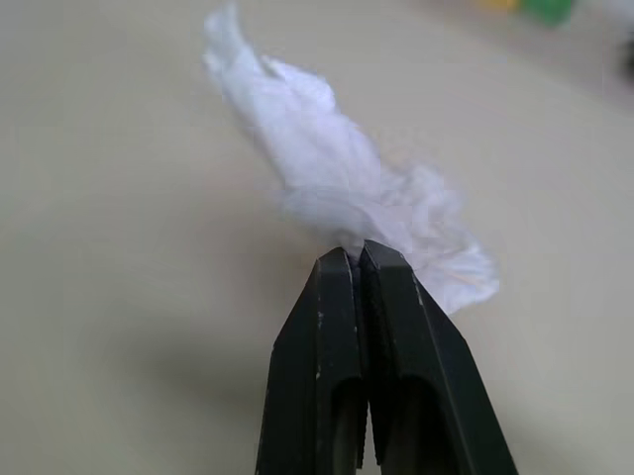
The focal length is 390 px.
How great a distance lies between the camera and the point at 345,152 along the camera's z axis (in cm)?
11.8

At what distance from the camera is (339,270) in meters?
0.08

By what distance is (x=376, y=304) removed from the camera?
0.07 meters

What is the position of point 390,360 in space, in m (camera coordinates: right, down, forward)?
(0.012, 0.019, 0.060)

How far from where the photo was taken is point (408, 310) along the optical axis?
0.07 meters

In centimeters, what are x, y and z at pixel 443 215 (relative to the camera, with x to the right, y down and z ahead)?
(4.1, -0.7, 12.3)

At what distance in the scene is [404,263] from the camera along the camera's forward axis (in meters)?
0.08

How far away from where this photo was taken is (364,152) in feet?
0.40

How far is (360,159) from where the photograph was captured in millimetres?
119

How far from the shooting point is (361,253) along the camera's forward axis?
0.09 meters

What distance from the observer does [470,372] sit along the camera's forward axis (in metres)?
0.06
